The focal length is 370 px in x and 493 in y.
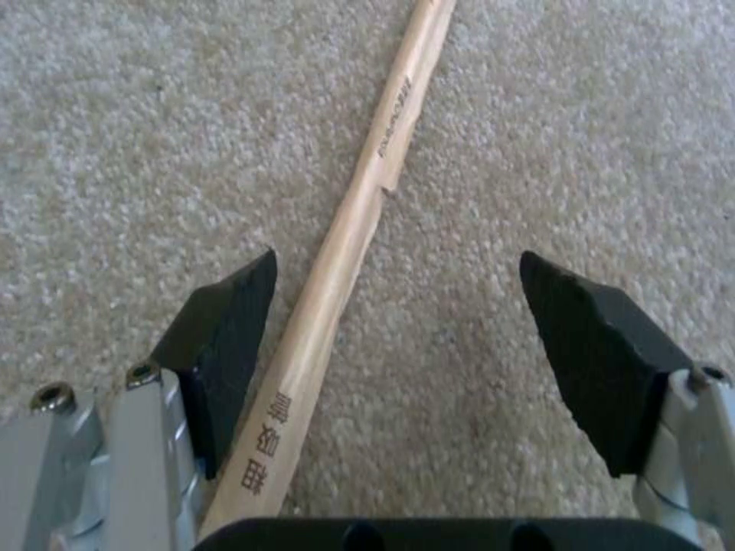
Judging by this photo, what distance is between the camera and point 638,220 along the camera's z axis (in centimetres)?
15.3

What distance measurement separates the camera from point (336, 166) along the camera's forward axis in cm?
14.6

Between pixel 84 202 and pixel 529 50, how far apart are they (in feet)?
0.650

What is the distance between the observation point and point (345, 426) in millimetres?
113

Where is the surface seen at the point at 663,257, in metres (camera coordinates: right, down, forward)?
(0.118, -0.005, 0.148)

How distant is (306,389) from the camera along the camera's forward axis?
109 mm

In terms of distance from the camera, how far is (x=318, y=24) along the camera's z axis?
0.173m

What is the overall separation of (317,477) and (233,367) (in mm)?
35

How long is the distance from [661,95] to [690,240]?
65mm

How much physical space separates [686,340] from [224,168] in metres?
0.177

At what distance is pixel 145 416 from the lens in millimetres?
69

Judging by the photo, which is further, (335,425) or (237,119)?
(237,119)

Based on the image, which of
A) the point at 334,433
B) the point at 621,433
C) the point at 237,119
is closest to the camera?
the point at 621,433

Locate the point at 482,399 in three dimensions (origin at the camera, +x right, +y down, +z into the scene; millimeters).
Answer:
(37, 30, 120)

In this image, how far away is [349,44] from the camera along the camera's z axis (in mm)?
170

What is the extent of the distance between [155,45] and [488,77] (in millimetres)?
147

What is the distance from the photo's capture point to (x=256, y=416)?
0.346ft

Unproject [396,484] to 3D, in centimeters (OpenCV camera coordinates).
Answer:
(0.8, 4.6, 10.9)

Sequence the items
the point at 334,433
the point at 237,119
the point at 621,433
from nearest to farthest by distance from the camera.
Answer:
the point at 621,433 < the point at 334,433 < the point at 237,119

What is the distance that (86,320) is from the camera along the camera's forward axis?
0.115 meters

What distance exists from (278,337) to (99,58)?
118 mm

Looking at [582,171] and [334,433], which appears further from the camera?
[582,171]
